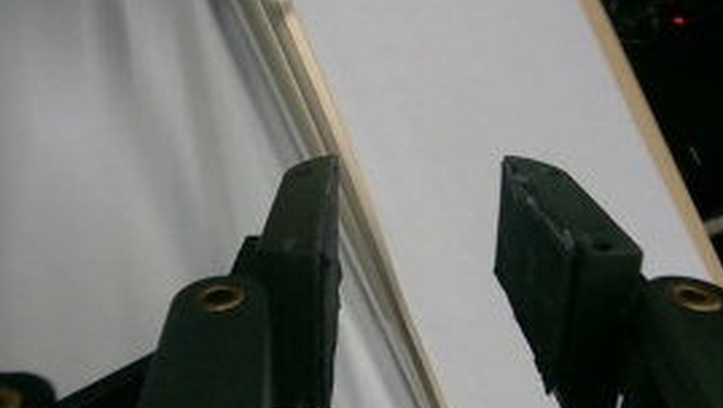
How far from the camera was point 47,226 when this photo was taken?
175 millimetres

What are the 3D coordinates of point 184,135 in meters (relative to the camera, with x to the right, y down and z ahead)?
(-0.065, -0.026, 0.215)

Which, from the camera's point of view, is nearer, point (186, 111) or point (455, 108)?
point (186, 111)

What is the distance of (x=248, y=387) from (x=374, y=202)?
205mm

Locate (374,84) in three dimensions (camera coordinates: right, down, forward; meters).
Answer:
(0.007, -0.060, 0.292)

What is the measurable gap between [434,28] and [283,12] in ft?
0.574

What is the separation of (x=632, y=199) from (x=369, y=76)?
9.10 inches

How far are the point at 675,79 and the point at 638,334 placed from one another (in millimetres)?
1896

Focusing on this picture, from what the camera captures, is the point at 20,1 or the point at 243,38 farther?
the point at 243,38

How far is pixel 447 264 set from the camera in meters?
0.271

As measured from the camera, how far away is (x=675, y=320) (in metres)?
0.063

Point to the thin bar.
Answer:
(339, 170)

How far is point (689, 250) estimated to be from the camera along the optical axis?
43.1 cm

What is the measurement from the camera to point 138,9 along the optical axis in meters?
0.225

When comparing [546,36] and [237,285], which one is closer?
[237,285]

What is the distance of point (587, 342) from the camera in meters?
0.077

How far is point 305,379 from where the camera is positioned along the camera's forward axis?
0.078 metres

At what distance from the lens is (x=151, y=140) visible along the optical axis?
20.7cm
